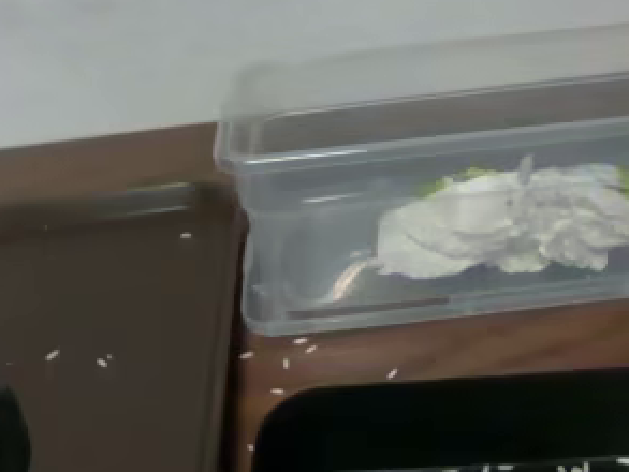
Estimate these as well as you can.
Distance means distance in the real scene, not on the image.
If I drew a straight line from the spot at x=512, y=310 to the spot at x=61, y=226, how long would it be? 31.2 centimetres
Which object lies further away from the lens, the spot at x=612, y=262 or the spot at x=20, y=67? the spot at x=20, y=67
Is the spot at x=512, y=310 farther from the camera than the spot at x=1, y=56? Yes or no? no
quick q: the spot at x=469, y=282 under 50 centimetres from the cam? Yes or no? yes
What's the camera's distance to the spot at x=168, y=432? 32.6 centimetres
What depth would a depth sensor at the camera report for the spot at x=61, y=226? 49.6 centimetres
